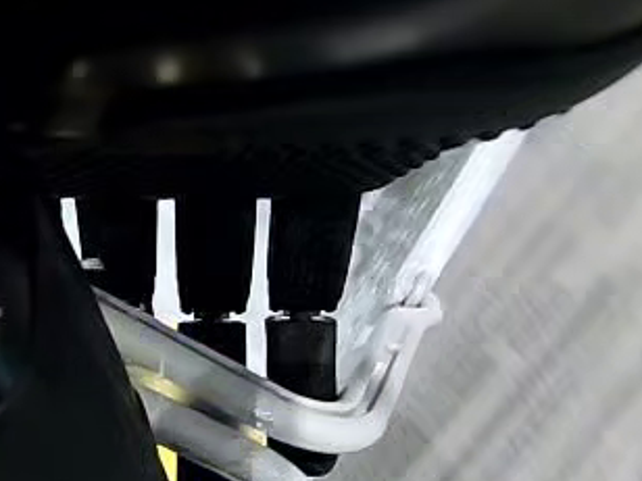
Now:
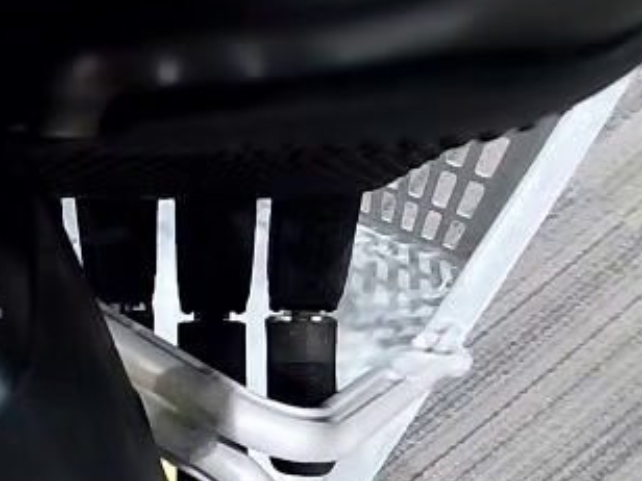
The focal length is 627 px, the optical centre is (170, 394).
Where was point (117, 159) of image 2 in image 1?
on the gripper
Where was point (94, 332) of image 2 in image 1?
on the gripper
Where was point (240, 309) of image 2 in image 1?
on the gripper
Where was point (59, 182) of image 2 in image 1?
on the gripper
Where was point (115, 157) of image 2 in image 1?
on the gripper
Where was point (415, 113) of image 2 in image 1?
on the gripper
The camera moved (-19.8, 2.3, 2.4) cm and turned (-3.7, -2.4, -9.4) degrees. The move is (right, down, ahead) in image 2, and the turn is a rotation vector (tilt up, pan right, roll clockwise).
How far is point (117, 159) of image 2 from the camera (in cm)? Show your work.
Match in image 1: it moves with the camera, so can't triangulate
Estimated depth ≈ 6.5 cm
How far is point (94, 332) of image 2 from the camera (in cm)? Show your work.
Match in image 1: it moves with the camera, so can't triangulate
Estimated depth ≈ 6.8 cm
